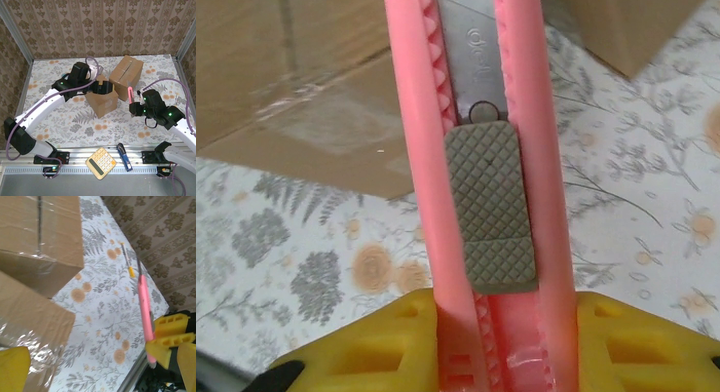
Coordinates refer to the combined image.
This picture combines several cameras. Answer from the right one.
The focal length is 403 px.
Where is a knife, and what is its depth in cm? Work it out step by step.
Location: (480, 120)
Edge pixels: (412, 169), (557, 150)
Span in the image = sqrt((557 - 412)^2 + (169 - 150)^2) = 146 px
Physical span ≈ 2.7 cm
Distance = focal length * physical span / span in the image = 403 * 2.7 / 146 = 7.5 cm
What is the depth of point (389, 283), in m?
0.33
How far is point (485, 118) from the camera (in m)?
0.07
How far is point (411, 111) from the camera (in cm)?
7.2
